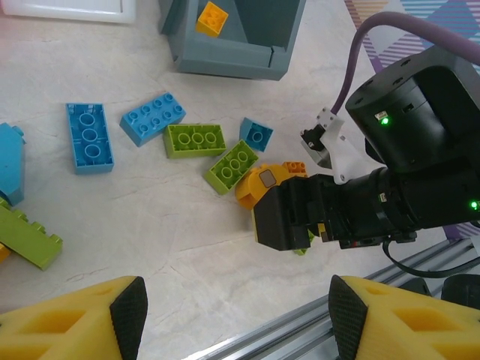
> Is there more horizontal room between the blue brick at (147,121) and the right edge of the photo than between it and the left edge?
yes
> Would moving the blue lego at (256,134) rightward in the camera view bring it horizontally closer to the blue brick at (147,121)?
no
